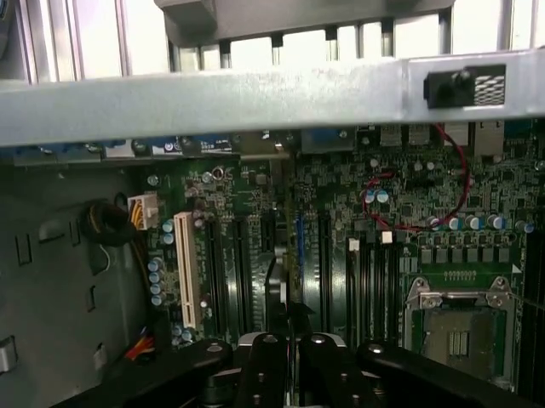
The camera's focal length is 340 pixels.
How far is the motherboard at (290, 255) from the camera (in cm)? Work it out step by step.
Real size ≈ 27.4 cm
Opposite edges: (149, 255), (526, 255)
Apparent size = 526 - 149 = 377 px
Distance = focal length × real size / apparent size = 340 × 27.4 / 377 = 24.7 cm
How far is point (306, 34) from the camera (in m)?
0.24
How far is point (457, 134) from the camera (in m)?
0.20
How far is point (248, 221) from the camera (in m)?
0.25
